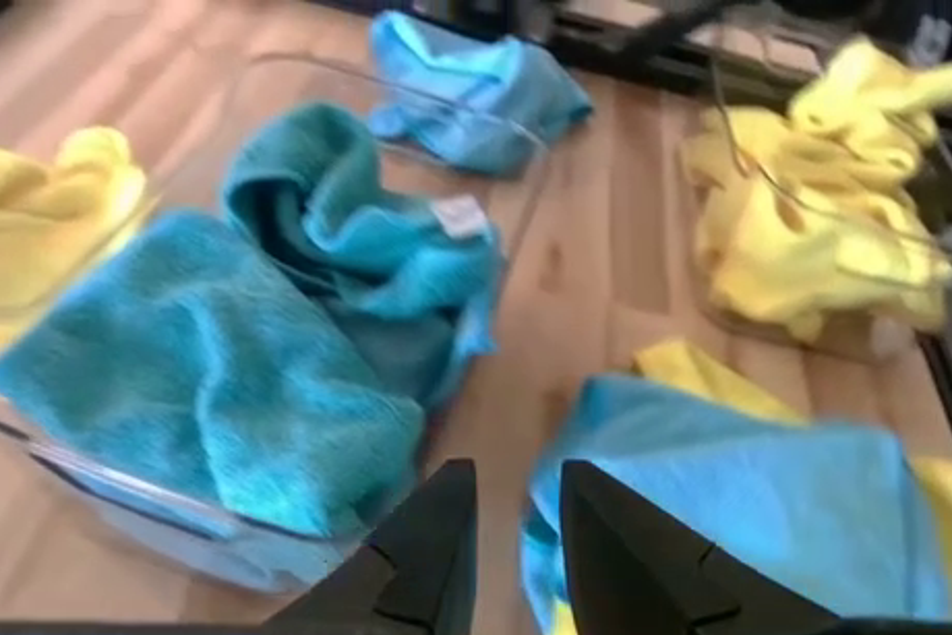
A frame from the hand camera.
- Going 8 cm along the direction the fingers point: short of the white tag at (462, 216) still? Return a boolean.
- true
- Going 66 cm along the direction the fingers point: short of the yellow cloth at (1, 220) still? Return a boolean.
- false
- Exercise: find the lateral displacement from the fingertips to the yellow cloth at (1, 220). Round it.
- I'd say 26 cm left.
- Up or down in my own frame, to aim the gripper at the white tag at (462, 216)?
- Shift up.
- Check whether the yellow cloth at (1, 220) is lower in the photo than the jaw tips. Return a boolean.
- False.
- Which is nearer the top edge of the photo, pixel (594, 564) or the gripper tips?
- The gripper tips are closer to the top edge than pixel (594, 564).
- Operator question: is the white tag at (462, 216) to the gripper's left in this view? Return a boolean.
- true
